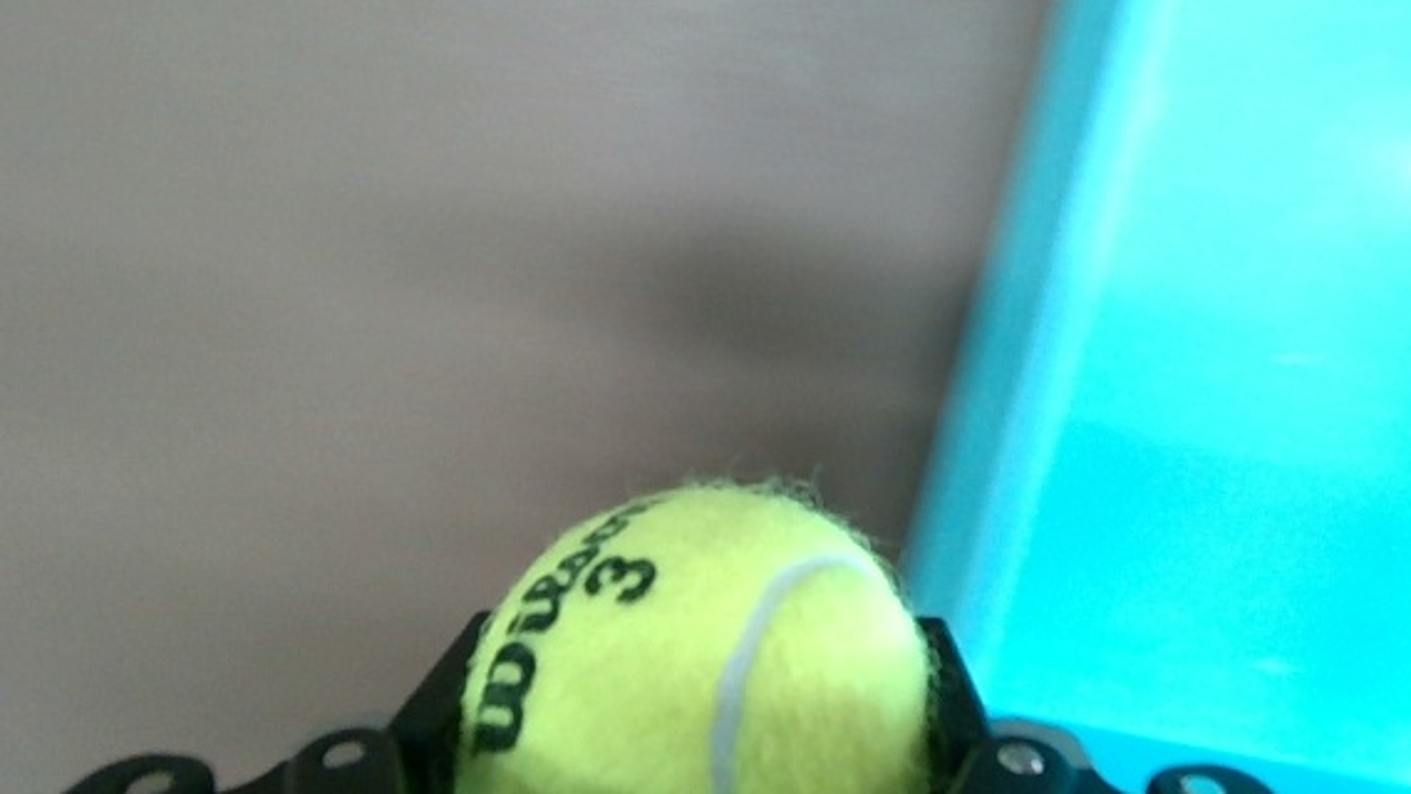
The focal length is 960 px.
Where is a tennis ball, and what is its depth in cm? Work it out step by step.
Pixel: (700, 681)
Opposite edges: (464, 693), (926, 693)
Size in pixels = 926 - 464 = 462 px
Physical size ~ 6.4 cm
Distance = focal length * physical size / size in pixels = 960 * 6.4 / 462 = 13.3 cm
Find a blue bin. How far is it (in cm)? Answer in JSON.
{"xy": [1246, 517], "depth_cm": 34.2}
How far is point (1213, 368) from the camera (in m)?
0.33
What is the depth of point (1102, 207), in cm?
32.0
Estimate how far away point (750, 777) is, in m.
0.12
